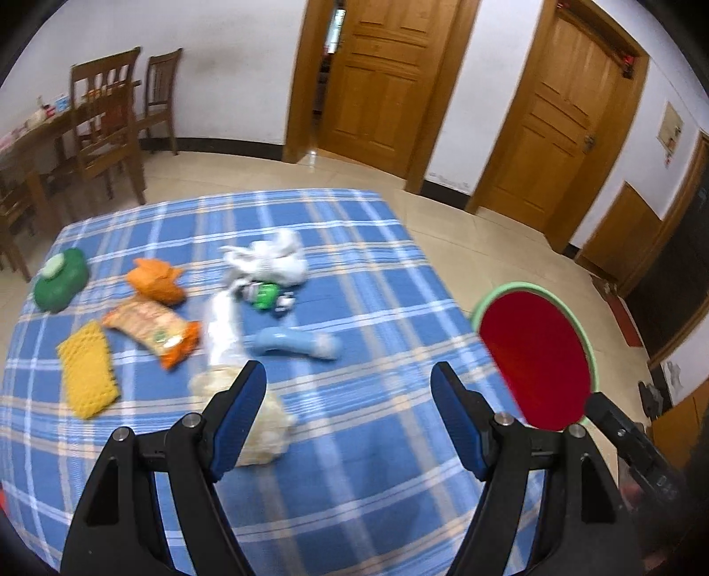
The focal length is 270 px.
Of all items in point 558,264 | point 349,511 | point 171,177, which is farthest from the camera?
point 558,264

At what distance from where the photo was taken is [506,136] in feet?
4.284

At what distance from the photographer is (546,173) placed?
155.8cm

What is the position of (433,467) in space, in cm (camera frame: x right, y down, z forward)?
(6.1, 13.0, 16.6)

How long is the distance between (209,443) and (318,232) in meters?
0.291

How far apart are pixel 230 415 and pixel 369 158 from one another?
2.112 m

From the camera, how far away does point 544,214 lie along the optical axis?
5.889ft

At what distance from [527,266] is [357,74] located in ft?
5.767

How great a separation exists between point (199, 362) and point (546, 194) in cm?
240.9

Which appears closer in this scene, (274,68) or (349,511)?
(349,511)

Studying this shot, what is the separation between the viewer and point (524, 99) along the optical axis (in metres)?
1.082

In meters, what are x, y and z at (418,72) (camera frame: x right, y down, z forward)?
(0.441, -1.438, 1.307)

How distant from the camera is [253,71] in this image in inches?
49.56

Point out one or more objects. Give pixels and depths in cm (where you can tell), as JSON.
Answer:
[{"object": "crumpled orange wrapper", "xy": [157, 279], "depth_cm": 19.3}, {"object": "clear plastic wrapper", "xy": [224, 328]}, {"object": "orange-and-white snack packet", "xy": [151, 330], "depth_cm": 17.4}, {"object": "blue plaid cloth", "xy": [364, 248], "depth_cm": 32.2}, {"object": "green lidded container", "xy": [60, 282]}, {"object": "yellow textured sponge", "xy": [87, 377]}]

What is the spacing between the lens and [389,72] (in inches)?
54.82

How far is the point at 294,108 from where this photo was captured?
4.765 feet

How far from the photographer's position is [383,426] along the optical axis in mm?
185

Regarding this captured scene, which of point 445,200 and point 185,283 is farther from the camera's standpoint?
point 445,200
